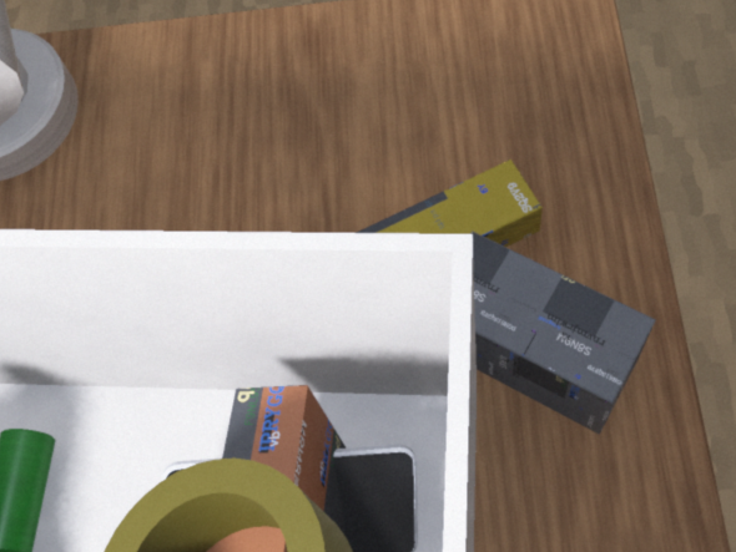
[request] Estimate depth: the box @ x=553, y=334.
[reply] 0.549 metres.
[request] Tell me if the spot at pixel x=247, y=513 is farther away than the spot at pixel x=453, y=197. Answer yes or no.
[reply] No.
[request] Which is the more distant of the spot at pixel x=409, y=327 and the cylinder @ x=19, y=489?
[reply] The cylinder @ x=19, y=489.
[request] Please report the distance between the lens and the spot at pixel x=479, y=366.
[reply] 0.610 metres.
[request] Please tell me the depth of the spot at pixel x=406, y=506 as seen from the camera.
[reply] 0.560 metres.
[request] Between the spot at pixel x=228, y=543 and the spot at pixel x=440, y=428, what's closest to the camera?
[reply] The spot at pixel x=228, y=543.
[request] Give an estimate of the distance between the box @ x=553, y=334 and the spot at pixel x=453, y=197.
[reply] 0.131 metres.
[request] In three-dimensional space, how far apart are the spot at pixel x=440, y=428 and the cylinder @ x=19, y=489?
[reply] 0.262 metres.
